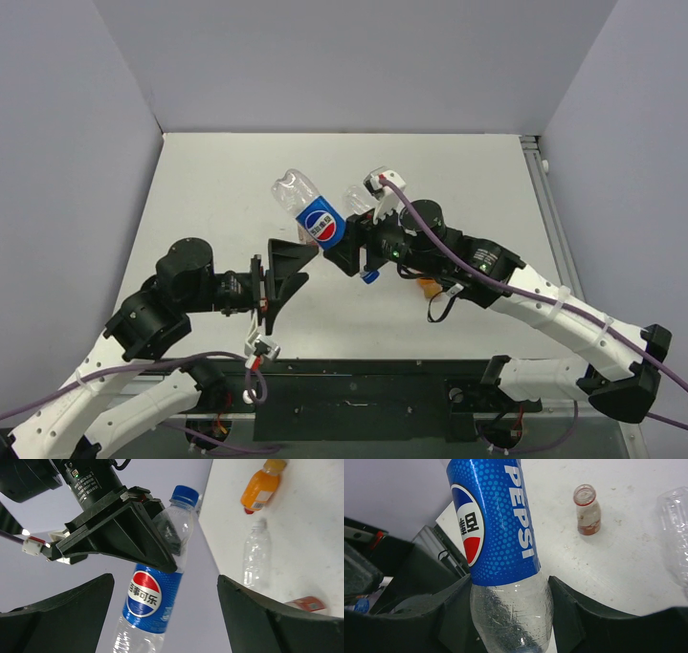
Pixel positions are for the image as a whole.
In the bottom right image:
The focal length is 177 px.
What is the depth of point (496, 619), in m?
0.111
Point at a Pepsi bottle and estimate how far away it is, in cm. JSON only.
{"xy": [498, 532], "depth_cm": 10.2}
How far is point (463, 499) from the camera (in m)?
0.103
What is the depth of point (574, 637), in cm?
8.3
